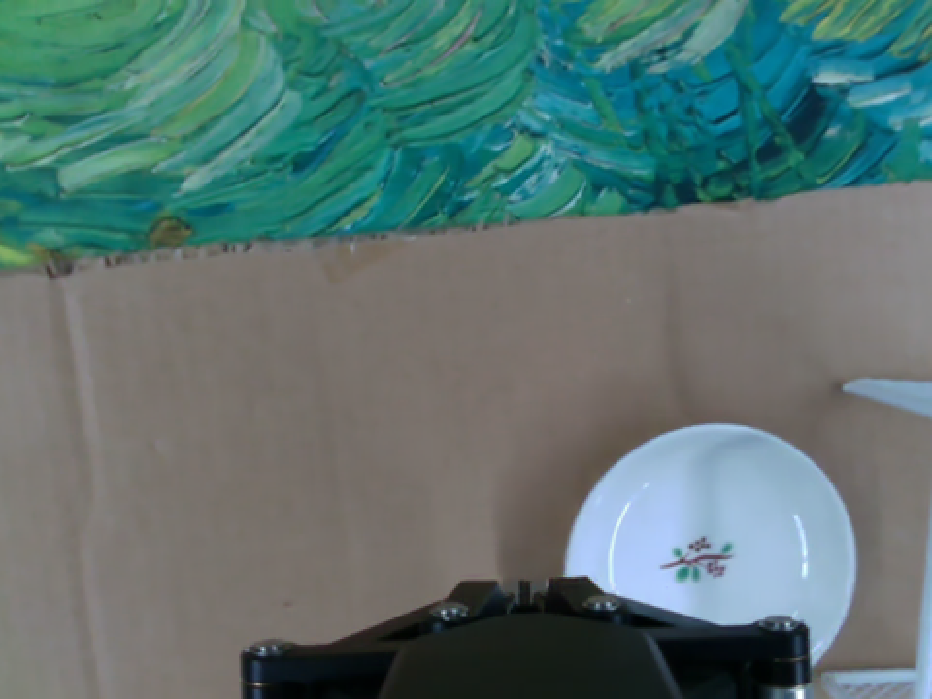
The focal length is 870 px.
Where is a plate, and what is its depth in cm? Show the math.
Position in the image: (713, 532)
Endpoints: (598, 482), (856, 569)
Span in the image = sqrt((856 - 598)^2 + (569 - 482)^2) = 272 px
Actual span ≈ 9.6 cm
Distance from the camera = focal length * actual span / span in the image = 870 * 9.6 / 272 = 30.7 cm
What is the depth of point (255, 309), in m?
0.29
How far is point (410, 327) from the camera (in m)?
0.30
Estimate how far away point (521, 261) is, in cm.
30.1
